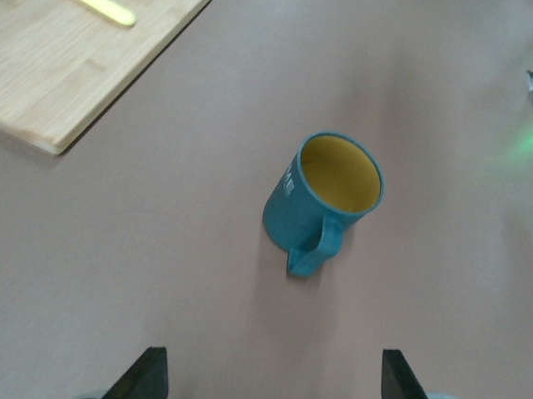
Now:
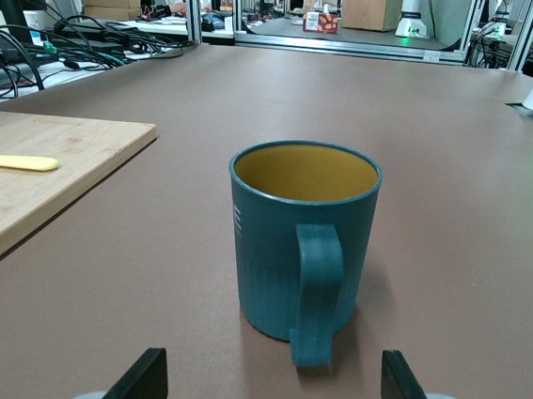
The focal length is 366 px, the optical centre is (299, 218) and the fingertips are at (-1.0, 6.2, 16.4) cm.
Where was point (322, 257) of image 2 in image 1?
[331, 245]
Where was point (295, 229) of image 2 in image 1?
[322, 218]
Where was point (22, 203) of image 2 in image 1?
[113, 65]
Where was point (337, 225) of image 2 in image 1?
[344, 222]
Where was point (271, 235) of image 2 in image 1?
[307, 211]
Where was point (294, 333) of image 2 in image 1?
[295, 252]
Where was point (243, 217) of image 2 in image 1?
[294, 192]
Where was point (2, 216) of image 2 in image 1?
[100, 77]
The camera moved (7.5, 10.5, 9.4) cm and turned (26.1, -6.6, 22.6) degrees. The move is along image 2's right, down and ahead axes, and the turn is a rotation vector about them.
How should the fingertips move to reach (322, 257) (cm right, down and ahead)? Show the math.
Match in image 1: (331, 245)
Lens distortion: small
Without the rotation = (331, 245) rotated by (-26.1, 6.6, -22.6) degrees = (427, 402)
Shift in y = 402 - 257 = 145 px
Pixels from centre = 402 - 218 = 184 px
Depth = (focal length * move down - pixels from centre * move ahead) / shift = (366 * 10.5 - 184 * 9.4) / 145 = (3843 - 1729.6) / 145 = 2113.4 / 145 = 14.6 cm
Right of the camera = (x - centre x) * depth / focal length = (322 - 299) * 14.6 / 366 = 0.9 cm
Down from the camera = (y - centre y) * depth / focal length = (257 - 218) * 14.6 / 366 = 1.6 cm
From the fingertips = (right, down, depth) - fingertips = (0.9, 1.6, 14.6) - (-1.0, 6.2, 16.4) = (1.9, -4.6, -1.8) cm
If I closed now, would that point be between the fingertips? no
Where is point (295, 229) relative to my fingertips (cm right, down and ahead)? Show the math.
Match in image 1: (322, 218)
Lens distortion: small
Without the rotation = (322, 218) rotated by (-26.1, 6.6, -22.6) degrees = (403, 374)
Shift in y = 374 - 229 = 145 px
Pixels from centre = 374 - 218 = 156 px
Depth = (focal length * move down - pixels from centre * move ahead) / shift = (366 * 10.5 - 156 * 9.4) / 145 = (3843 - 1466.4) / 145 = 2376.6 / 145 = 16.4 cm
Right of the camera = (x - centre x) * depth / focal length = (295 - 299) * 16.4 / 366 = -0.2 cm
Down from the camera = (y - centre y) * depth / focal length = (229 - 218) * 16.4 / 366 = 0.5 cm
From the fingertips = (right, down, depth) - fingertips = (-0.2, 0.5, 16.4) - (-1.0, 6.2, 16.4) = (0.8, -5.7, 0.0) cm
If I closed now, would that point be between the fingertips? no
